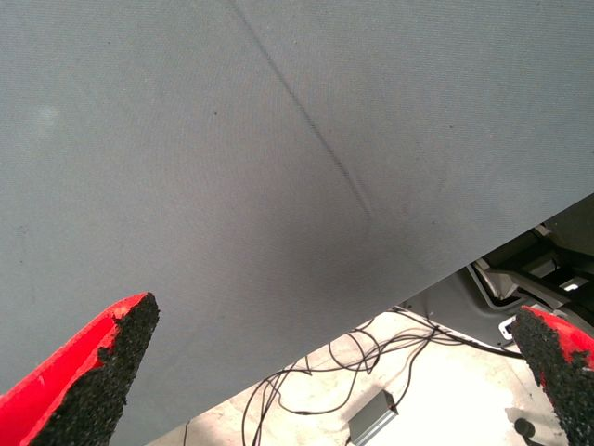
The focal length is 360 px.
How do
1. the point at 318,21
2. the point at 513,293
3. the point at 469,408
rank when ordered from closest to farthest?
the point at 318,21
the point at 513,293
the point at 469,408

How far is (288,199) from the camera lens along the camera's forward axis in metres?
0.23

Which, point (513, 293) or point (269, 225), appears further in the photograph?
point (513, 293)

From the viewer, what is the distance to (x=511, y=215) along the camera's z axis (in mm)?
239

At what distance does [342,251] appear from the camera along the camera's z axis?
0.24 metres

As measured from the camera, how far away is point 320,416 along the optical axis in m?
1.43

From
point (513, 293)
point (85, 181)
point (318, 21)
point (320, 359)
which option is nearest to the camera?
point (318, 21)

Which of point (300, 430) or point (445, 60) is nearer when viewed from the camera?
point (445, 60)

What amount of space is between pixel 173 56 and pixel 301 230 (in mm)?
128

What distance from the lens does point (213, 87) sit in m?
0.21

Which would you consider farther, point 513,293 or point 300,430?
point 300,430

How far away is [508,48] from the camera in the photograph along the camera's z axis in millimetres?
207

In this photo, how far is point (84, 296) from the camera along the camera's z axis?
0.25 meters

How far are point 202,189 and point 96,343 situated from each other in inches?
6.55

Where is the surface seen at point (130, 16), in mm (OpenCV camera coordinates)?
(-95, -116, 197)

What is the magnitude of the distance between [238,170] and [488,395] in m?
1.58

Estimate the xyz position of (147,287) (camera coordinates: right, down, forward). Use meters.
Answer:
(-0.108, 0.042, 0.248)

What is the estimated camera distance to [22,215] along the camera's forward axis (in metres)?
0.23

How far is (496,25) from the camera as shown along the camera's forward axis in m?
0.20

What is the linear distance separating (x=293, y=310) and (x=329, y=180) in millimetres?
96

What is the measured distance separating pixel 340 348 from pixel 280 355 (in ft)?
3.68

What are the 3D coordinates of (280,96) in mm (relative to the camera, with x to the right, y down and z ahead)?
(-13, -77, 212)

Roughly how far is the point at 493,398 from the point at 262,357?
1.51 meters
